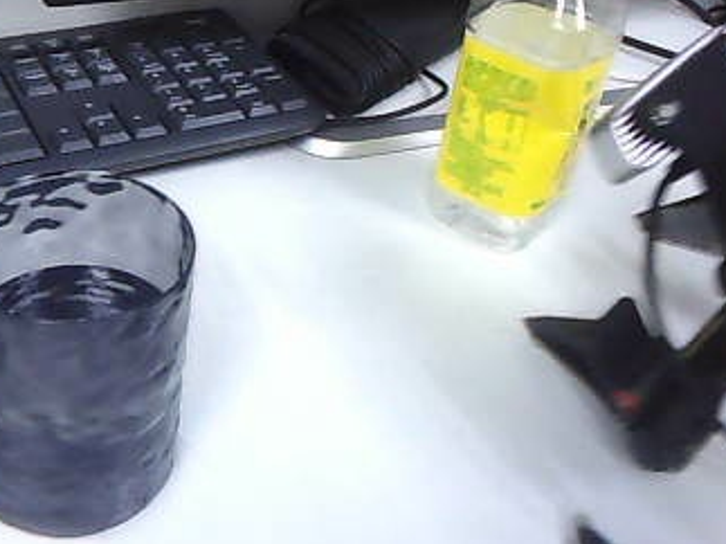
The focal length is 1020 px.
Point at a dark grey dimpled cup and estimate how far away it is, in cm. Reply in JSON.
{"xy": [68, 347], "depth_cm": 28.9}
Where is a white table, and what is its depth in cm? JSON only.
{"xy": [322, 410], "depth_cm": 39.5}
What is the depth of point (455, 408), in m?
0.403
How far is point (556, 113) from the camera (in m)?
0.445
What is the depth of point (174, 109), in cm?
52.1
